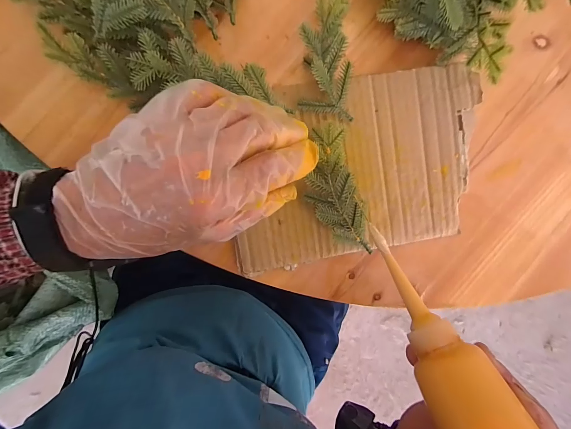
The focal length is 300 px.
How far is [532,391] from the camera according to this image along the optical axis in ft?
3.752

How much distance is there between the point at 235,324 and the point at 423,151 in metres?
0.303

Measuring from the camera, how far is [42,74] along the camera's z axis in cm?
26.2

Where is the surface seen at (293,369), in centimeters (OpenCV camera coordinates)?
(1.1, 21.5, 41.3)

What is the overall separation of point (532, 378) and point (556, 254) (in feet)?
3.961

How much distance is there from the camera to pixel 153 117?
0.512 feet

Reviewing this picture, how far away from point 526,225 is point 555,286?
0.247 ft

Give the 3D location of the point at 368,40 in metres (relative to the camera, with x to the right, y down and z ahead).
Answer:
(0.082, -0.171, 0.292)

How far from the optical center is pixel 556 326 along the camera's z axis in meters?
1.154

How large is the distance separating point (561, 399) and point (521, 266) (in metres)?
1.333

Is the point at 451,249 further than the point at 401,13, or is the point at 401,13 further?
the point at 451,249

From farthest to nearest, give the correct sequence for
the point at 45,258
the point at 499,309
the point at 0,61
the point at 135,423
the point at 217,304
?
the point at 499,309
the point at 217,304
the point at 0,61
the point at 135,423
the point at 45,258

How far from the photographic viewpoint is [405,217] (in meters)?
0.300

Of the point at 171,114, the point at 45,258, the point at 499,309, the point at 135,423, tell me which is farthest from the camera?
the point at 499,309

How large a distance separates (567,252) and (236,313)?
0.393 metres

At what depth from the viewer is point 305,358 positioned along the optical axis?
1.525 feet

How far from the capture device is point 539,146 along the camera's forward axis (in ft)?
1.041

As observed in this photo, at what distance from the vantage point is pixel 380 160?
0.294 m

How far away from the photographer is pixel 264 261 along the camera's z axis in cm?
28.4

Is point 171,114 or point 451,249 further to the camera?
point 451,249

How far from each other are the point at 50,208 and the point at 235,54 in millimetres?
205

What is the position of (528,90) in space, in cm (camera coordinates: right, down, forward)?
(25.5, -13.0, 31.2)

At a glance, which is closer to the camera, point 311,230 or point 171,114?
point 171,114
